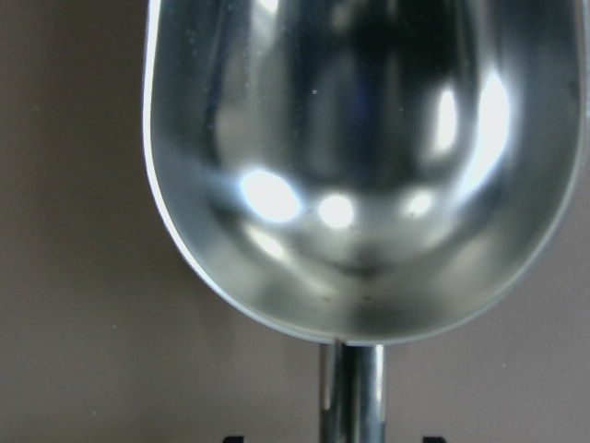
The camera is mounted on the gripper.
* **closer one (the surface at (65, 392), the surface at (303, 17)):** The surface at (303, 17)
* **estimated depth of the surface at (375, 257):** 0.12 m
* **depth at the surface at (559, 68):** 0.11 m
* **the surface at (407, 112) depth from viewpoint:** 0.12 m
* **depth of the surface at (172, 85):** 0.12 m
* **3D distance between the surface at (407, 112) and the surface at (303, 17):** 0.04 m
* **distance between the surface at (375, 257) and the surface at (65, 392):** 0.14 m
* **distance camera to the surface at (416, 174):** 0.12 m
